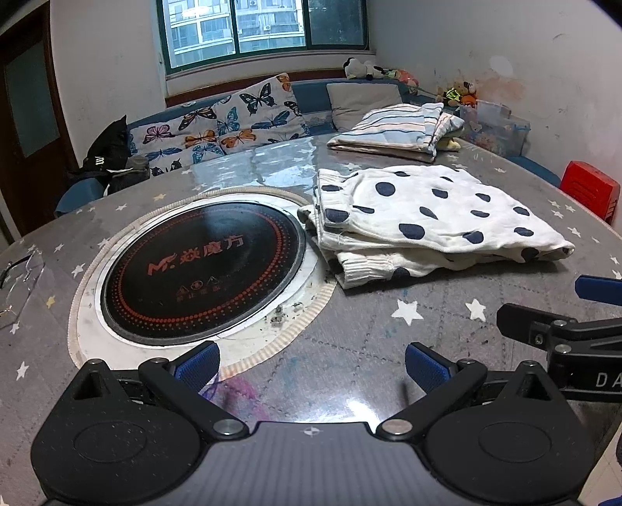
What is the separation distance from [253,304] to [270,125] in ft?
5.923

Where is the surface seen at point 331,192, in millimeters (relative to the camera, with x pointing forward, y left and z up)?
(262, -17, 75)

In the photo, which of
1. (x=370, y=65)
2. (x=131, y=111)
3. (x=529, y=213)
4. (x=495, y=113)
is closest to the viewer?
(x=529, y=213)

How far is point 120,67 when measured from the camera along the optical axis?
1307 millimetres

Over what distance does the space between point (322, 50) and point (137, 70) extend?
176.0 centimetres

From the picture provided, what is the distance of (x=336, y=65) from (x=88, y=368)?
298.5 cm

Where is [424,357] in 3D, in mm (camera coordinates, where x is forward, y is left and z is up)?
(117, -49, -37)

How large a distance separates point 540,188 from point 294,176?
0.435 meters

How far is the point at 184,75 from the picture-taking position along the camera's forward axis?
1.896 m

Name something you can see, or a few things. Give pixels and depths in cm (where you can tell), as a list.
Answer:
- red stool [591, 191]
- round black cooktop [202, 269]: 28.0 cm
- black bag [109, 152]
- folded striped garment [397, 130]: 46.6 cm
- grey star-patterned table [350, 350]: 19.2 cm

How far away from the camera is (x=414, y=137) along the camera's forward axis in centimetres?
44.3

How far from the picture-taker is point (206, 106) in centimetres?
159.7

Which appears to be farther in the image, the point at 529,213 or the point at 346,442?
the point at 529,213

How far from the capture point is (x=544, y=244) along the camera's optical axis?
8.24 inches

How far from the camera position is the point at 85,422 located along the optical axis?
47 mm

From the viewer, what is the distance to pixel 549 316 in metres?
0.104

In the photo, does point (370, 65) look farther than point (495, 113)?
Yes

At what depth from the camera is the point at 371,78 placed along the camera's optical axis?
1937 millimetres
